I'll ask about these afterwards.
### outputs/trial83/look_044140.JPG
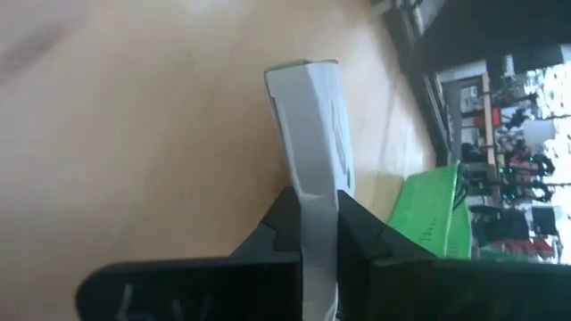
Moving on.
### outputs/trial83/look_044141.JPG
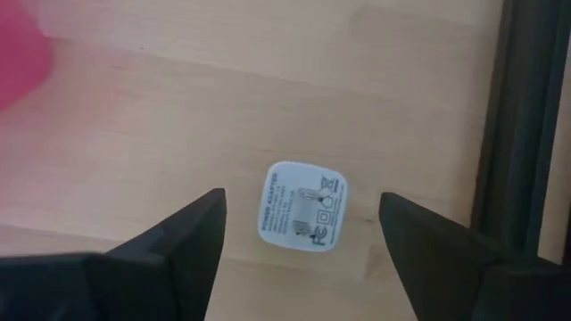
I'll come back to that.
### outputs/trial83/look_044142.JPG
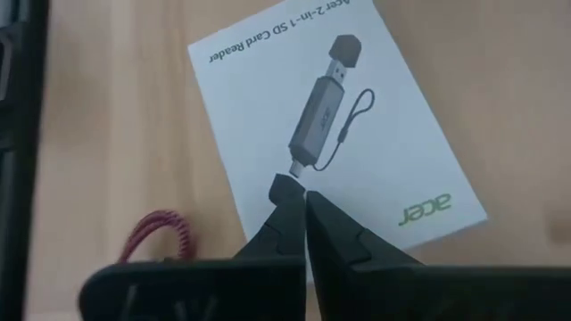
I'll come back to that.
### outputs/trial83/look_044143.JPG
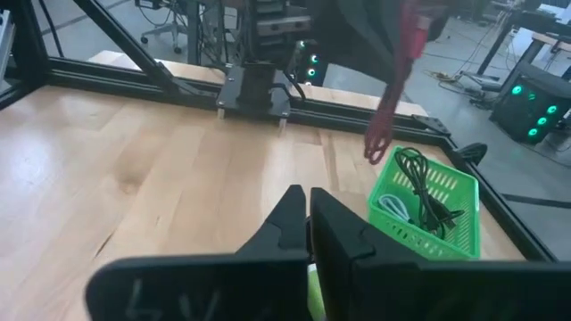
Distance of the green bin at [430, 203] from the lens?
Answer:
It's roughly 14.2 in from the lens.
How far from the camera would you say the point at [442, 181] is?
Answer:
Roughly 15.5 in.
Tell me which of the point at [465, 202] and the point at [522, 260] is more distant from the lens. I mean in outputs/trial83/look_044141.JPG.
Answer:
Probably the point at [465, 202].
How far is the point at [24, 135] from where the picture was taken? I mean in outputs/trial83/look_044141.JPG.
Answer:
Somewhere near 5.7 in.
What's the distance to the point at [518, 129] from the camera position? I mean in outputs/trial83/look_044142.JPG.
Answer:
About 4.5 in from the camera.
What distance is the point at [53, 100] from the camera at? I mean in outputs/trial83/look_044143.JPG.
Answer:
17.5 in, roughly.
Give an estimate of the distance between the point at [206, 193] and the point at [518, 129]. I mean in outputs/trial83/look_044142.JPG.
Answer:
Roughly 5.3 in.
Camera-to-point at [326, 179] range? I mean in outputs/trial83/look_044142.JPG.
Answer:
The depth is 4.6 in.
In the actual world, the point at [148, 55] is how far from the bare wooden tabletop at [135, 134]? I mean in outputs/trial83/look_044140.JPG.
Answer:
Close to 1.2 in.
